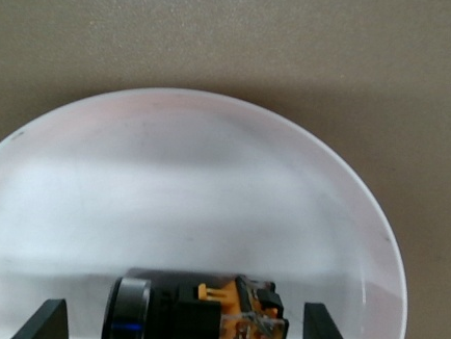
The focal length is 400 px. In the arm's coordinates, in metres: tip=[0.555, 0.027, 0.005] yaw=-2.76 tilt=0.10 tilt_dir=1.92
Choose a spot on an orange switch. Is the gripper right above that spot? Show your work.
Orange switch: at (192, 336)
Spot straight below the gripper: (189, 312)
Gap right in the image ≈ 0.002 m
Gap up in the image ≈ 0.003 m
Image right, in the arm's axes = (cos(yaw), sin(yaw)) = (cos(-2.76), sin(-2.76)) = (-0.928, -0.372)
Image up, in the arm's axes = (-sin(yaw), cos(yaw)) = (0.372, -0.928)
Move = gap right * image right + gap up * image up = 0.002 * (-0.928, -0.372) + 0.003 * (0.372, -0.928) = (-0.001, -0.004) m
Goal = tip + move = (0.555, 0.027) + (-0.001, -0.004) = (0.554, 0.023) m
Length of the move = sqrt((-0.001)^2 + (-0.004)^2) = 0.004 m
Lined up (within 0.02 m)? 0.004 < 0.02, so yes
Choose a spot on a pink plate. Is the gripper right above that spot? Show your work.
Pink plate: at (173, 185)
Spot straight below the gripper: (189, 312)
Gap right in the image ≈ -0.005 m
Gap up in the image ≈ 0.052 m
Image right, in the arm's axes = (cos(yaw), sin(yaw)) = (cos(-2.76), sin(-2.76)) = (-0.928, -0.372)
Image up, in the arm's axes = (-sin(yaw), cos(yaw)) = (0.372, -0.928)
Move = gap right * image right + gap up * image up = -0.005 * (-0.928, -0.372) + 0.052 * (0.372, -0.928) = (0.024, -0.046) m
Goal = tip + move = (0.555, 0.027) + (0.024, -0.046) = (0.579, -0.019) m
Length of the move = sqrt(0.024^2 + (-0.046)^2) = 0.052 m
Lined up (within 0.02 m)? 0.052 >= 0.02, so no
